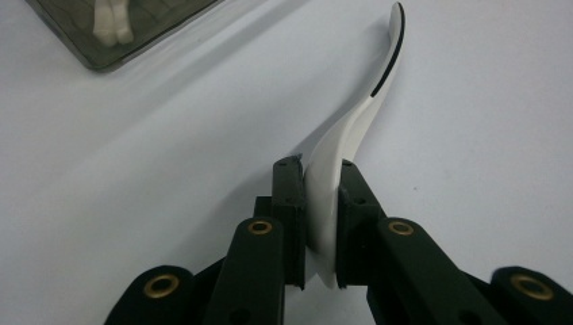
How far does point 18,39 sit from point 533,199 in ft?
0.830

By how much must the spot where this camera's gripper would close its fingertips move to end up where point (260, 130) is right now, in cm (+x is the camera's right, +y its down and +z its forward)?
(-2.2, -2.2, 2.0)

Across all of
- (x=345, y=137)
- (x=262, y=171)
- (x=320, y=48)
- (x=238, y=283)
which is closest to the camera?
(x=238, y=283)

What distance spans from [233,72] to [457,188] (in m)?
0.116

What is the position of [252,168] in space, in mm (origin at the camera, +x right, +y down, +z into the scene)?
(-15, 3, 127)

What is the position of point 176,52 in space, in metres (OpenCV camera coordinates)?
(-0.055, -0.055, 0.146)

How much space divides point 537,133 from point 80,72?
220 mm

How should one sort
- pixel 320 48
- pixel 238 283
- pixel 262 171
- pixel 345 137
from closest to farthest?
pixel 238 283 → pixel 345 137 → pixel 262 171 → pixel 320 48

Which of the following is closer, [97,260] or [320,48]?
[97,260]

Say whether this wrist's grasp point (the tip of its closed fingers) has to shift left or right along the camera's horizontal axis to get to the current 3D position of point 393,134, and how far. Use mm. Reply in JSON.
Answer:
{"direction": "right", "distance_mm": 40}

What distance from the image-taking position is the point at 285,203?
79 millimetres

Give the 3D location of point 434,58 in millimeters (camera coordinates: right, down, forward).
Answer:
(76, -53, 150)

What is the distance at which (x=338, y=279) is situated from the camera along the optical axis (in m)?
0.080

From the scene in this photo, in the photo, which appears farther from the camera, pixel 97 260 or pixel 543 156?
pixel 543 156

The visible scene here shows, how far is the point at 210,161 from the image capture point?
128 millimetres

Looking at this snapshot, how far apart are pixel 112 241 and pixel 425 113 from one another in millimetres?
147

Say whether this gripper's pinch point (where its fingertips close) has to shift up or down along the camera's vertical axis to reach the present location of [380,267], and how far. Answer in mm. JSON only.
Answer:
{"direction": "down", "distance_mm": 17}

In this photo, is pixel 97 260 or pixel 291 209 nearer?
pixel 291 209

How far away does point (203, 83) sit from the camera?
141 millimetres

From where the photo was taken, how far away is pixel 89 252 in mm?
113

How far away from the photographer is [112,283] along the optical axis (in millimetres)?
110

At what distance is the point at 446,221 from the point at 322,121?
0.068 m

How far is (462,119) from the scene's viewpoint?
139 mm

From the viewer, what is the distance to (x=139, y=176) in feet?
0.408

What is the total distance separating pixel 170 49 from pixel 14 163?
0.085 m

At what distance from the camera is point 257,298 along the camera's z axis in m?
0.050

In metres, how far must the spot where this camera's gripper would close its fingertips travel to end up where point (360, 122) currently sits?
0.032
